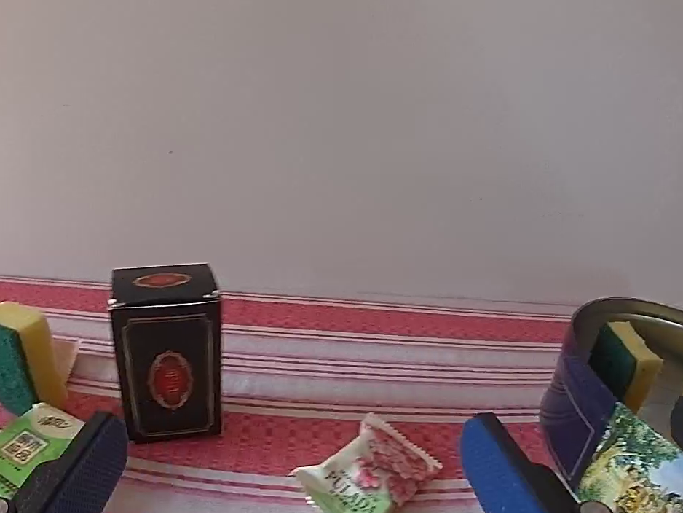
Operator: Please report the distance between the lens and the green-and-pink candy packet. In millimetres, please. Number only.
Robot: 199
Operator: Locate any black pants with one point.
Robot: Not in frame
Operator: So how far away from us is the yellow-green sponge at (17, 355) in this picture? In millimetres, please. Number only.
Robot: 205
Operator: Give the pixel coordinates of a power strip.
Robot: Not in this picture
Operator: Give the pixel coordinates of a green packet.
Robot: (21, 449)
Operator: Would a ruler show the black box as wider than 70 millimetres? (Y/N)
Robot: N
